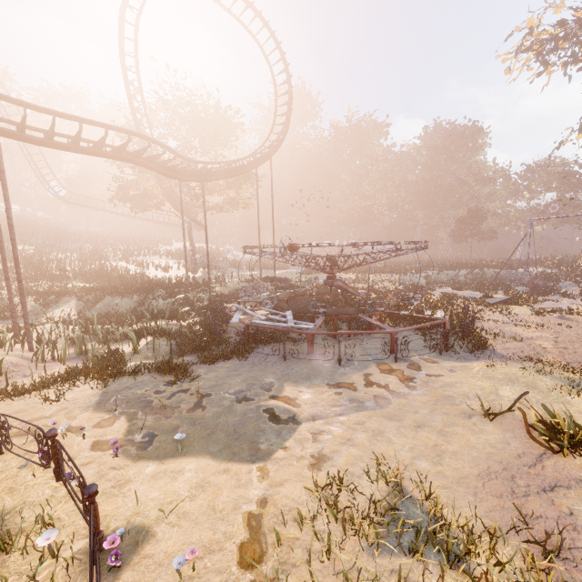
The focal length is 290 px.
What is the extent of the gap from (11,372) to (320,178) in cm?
6567

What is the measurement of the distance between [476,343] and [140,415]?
1105 centimetres

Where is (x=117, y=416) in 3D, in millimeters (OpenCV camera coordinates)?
(-4372, 3156, 7344)

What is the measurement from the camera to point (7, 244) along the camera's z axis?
33.6 metres

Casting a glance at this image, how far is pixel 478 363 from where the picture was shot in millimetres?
9727

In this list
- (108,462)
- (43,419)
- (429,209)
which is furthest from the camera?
(429,209)

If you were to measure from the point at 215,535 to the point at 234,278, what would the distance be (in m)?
29.9

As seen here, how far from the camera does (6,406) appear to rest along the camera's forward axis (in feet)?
25.8

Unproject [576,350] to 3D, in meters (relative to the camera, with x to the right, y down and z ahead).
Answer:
(10.15, 2.12, 10.36)

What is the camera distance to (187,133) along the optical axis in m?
29.8

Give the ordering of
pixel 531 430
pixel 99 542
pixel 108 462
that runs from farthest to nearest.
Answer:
pixel 531 430, pixel 108 462, pixel 99 542

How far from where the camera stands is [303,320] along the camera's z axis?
1570 centimetres

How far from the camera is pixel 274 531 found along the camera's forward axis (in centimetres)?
420

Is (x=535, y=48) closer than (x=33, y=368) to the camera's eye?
No

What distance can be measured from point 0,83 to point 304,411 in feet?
174

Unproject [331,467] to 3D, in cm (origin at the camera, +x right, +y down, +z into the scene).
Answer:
(75, 326, 537)

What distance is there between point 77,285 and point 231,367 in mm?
22377

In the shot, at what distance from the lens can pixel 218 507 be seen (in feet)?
15.1

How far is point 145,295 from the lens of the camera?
70.1 feet

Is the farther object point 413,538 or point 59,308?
point 59,308

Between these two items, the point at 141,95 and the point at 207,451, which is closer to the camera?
the point at 207,451

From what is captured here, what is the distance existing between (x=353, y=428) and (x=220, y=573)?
3.65 meters

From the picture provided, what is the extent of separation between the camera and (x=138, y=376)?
9617mm
